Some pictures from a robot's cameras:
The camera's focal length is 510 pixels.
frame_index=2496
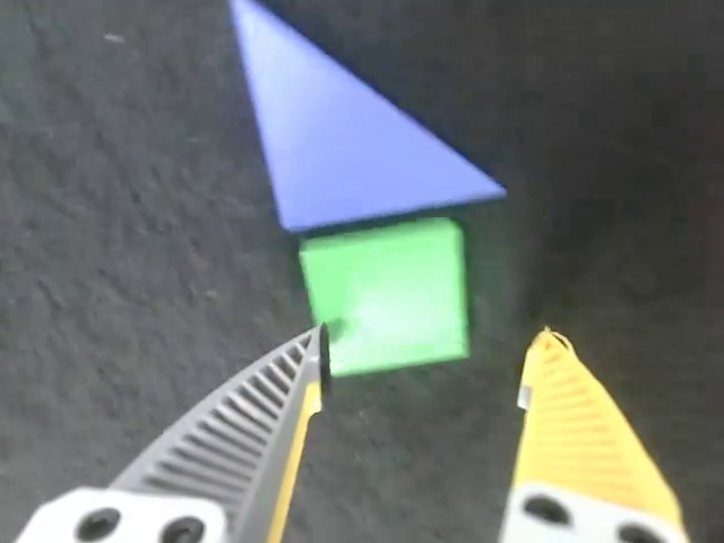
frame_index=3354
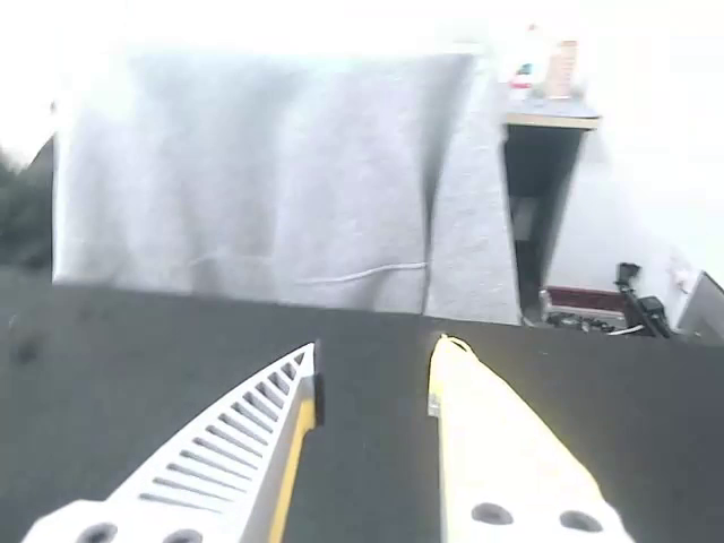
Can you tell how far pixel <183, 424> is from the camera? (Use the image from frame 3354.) around 369 mm
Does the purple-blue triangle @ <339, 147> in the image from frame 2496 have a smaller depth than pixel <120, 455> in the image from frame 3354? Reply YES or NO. YES
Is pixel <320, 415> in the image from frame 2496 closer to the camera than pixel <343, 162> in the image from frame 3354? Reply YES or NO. YES
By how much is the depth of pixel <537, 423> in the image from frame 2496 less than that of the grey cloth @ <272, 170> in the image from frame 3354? 423 mm
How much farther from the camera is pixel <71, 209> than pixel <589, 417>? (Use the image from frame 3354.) around 167 mm
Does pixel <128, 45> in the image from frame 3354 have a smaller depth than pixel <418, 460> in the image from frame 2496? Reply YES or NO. NO
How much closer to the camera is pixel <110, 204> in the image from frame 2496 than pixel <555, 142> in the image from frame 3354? 1245 mm
